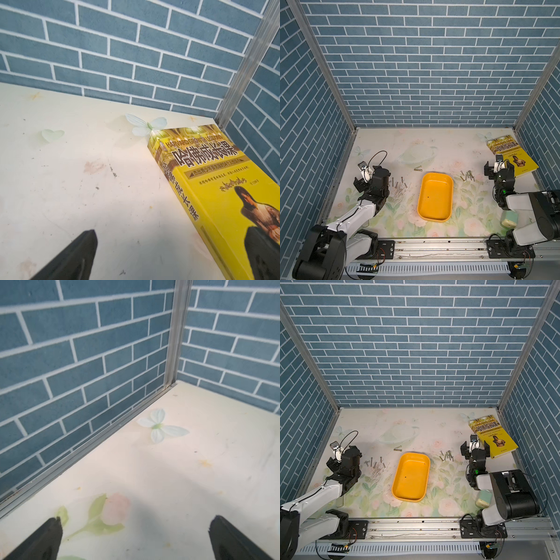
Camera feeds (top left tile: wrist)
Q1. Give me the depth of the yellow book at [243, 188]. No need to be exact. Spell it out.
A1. Nine inches.

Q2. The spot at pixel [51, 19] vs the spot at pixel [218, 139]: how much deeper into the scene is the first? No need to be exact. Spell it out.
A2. Two inches.

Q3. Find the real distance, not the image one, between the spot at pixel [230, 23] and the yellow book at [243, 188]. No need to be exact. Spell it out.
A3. Fourteen inches.

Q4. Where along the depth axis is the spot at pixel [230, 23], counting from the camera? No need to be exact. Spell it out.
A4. Fourteen inches.

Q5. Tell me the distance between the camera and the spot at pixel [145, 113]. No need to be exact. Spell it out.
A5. Seventeen inches.

